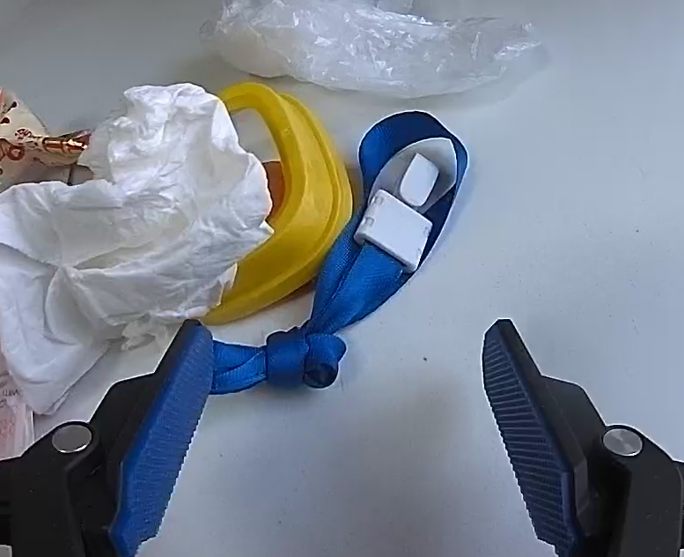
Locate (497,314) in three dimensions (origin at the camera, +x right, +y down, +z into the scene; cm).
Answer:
(4.3, 1.1, 14.6)

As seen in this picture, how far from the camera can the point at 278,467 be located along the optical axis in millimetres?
136

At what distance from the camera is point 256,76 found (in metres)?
0.233

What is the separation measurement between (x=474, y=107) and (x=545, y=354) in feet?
0.332

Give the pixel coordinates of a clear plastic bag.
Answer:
(363, 31)

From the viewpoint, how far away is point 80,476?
73 millimetres

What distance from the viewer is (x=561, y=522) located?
0.228 feet

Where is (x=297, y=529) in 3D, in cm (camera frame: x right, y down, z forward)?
(-1.1, 6.3, 12.6)

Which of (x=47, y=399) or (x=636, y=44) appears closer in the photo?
(x=47, y=399)

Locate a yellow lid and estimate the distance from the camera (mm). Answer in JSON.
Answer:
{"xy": [292, 216], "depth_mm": 143}

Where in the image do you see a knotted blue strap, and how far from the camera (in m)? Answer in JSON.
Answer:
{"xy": [354, 295], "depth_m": 0.148}

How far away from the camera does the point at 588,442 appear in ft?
0.259

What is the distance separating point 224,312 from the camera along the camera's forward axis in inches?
6.13

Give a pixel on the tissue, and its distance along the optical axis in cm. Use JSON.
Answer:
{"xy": [134, 233], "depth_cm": 12.0}

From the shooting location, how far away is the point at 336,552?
0.121 metres

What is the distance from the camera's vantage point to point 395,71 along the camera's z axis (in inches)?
7.57

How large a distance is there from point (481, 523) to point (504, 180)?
107 mm

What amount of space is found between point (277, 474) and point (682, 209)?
145 mm

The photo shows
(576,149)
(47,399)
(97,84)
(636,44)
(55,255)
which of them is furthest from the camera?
(97,84)

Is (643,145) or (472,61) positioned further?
(472,61)

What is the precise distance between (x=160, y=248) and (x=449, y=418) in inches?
3.23
